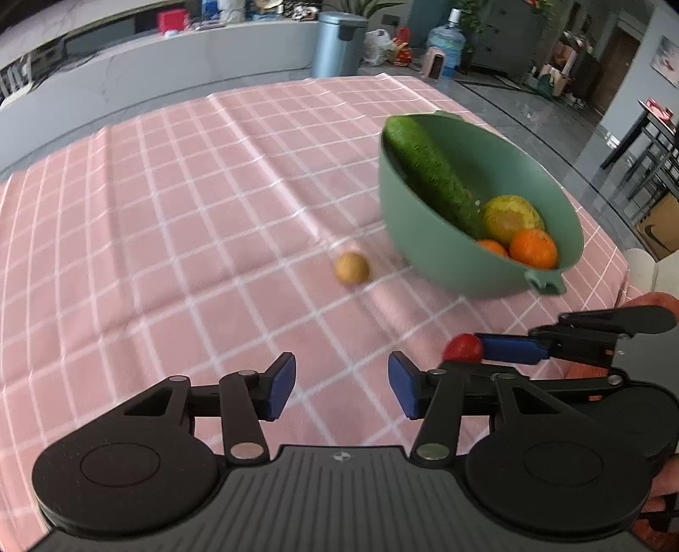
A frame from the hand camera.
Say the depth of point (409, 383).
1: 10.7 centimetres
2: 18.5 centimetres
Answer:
1
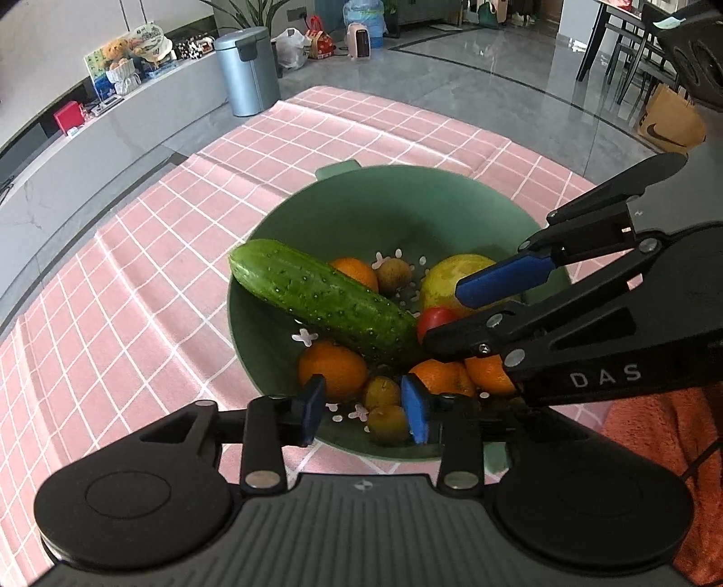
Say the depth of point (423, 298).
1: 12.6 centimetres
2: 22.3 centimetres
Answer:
2
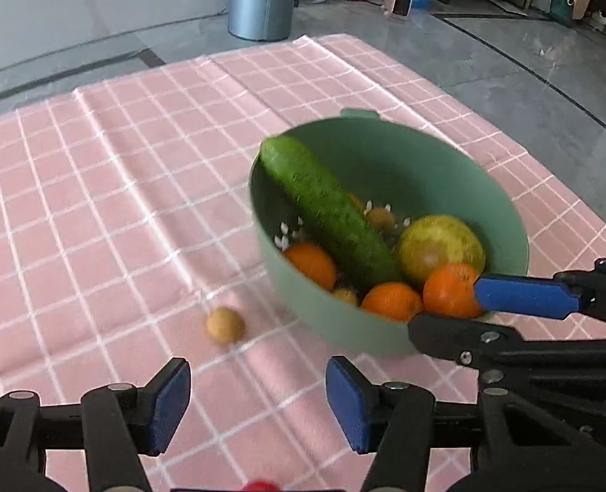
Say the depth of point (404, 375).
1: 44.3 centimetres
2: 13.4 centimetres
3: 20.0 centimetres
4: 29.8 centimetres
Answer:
4
